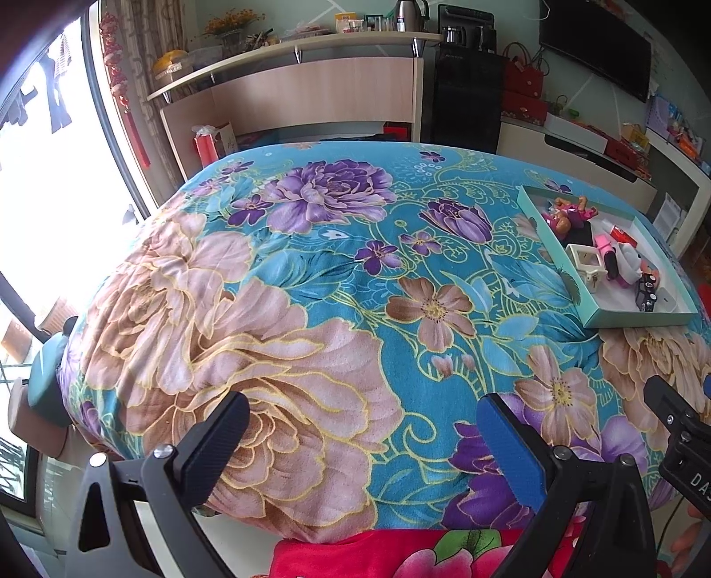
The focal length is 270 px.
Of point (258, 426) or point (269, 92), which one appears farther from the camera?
point (269, 92)

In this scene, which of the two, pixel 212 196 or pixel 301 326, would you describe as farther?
pixel 212 196

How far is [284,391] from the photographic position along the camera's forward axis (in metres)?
0.187

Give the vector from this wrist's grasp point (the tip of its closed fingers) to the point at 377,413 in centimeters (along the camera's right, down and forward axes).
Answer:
(1.2, 3.3, 4.5)

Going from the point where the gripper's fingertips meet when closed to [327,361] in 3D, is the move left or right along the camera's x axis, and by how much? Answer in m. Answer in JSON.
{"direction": "left", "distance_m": 0.024}

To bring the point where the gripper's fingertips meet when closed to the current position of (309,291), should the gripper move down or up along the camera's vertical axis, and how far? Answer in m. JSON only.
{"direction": "up", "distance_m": 0.055}

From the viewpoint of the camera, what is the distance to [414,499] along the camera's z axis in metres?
0.139

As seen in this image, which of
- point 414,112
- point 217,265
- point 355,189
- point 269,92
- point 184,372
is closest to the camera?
point 184,372

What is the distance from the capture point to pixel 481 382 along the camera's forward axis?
182 millimetres

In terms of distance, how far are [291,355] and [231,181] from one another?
14.70 inches

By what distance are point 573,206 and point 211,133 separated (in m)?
1.479

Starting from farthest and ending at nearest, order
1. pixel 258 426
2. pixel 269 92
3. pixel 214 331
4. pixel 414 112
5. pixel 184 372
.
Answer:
pixel 269 92 > pixel 414 112 > pixel 214 331 > pixel 184 372 > pixel 258 426

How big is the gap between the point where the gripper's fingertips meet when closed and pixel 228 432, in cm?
6.7

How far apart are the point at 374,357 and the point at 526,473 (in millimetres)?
145

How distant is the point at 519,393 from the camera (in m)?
0.174

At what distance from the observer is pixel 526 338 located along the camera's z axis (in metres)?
0.201

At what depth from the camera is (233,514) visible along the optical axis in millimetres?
134

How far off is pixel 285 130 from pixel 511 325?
6.128 ft

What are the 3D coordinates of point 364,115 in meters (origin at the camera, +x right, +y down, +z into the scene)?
(0.018, -1.093, 1.217)

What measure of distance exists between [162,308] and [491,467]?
0.334 metres

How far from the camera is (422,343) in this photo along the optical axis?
206mm

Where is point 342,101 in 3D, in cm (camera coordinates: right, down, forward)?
(-10.0, -115.4, 115.1)

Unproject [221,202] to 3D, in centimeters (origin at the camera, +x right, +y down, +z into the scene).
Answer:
(-21.4, -17.0, 35.3)

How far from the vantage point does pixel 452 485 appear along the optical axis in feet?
0.464

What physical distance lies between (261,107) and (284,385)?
169.5cm

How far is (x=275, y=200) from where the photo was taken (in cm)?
34.5

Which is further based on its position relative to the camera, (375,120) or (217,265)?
(375,120)
